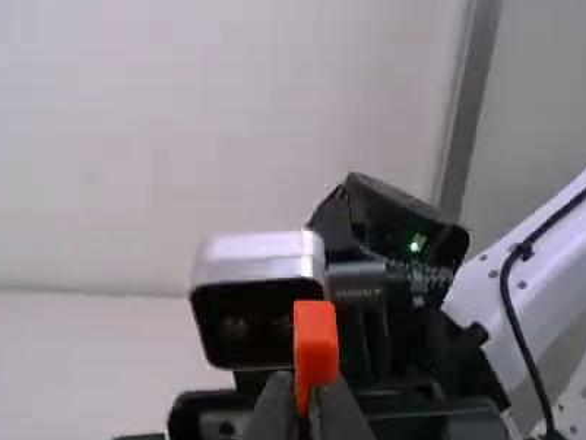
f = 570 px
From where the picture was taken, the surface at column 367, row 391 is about 0.22 metres away.
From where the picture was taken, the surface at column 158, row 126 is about 0.88 metres away.
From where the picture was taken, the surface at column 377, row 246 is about 0.27 metres away.
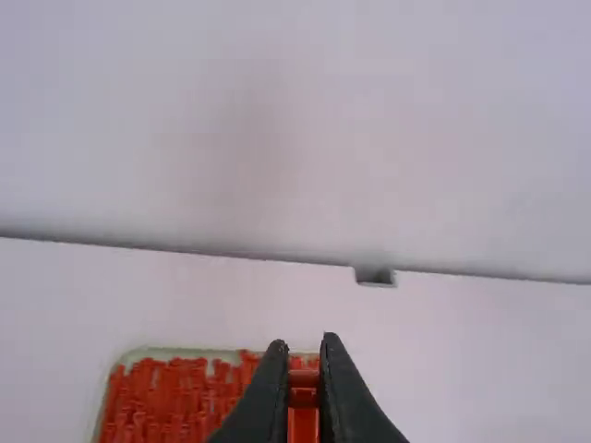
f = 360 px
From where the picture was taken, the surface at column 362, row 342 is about 0.47 metres away.
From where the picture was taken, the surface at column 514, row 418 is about 0.46 metres away.
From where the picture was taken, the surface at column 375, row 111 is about 0.36 metres away.
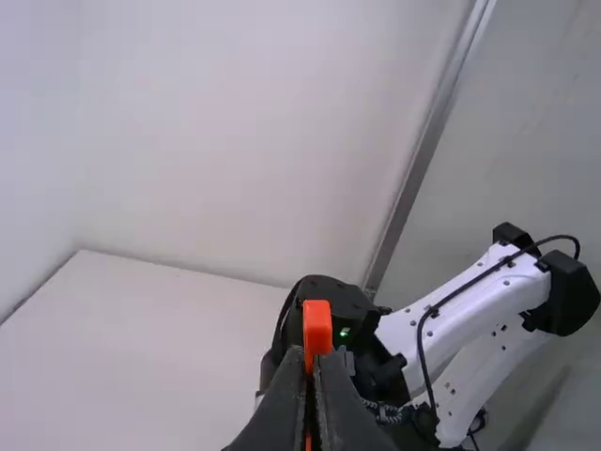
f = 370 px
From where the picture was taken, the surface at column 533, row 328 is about 0.41 metres away.
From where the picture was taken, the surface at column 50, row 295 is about 0.78 metres away.
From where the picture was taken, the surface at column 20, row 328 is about 0.68 metres away.
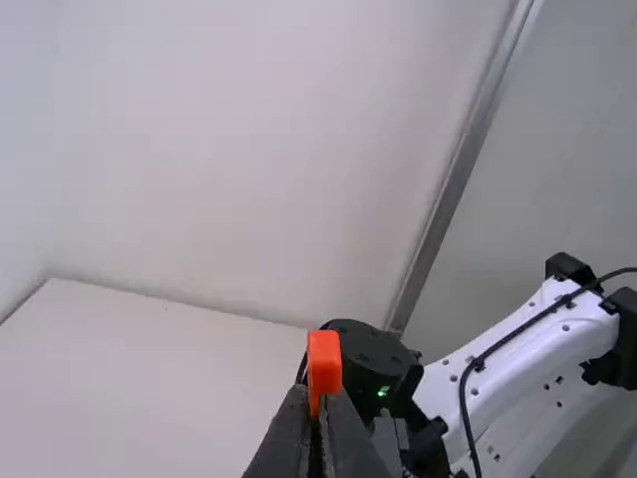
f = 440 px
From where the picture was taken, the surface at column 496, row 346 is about 0.37 metres away.
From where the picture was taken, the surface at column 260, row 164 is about 0.89 metres away.
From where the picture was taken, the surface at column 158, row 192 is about 0.90 metres away.
